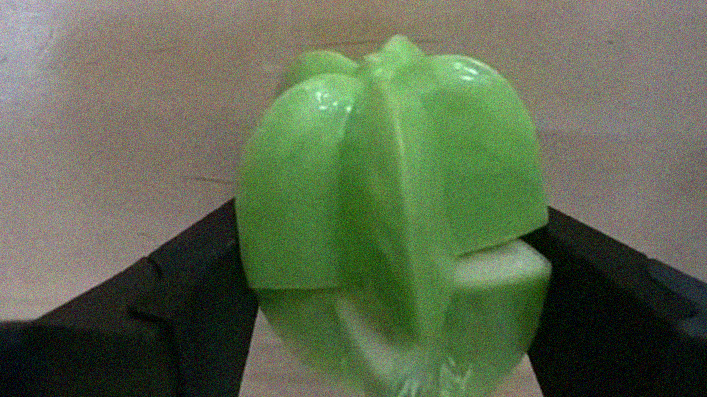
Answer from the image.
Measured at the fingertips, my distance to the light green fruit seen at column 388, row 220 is 3.3 cm.
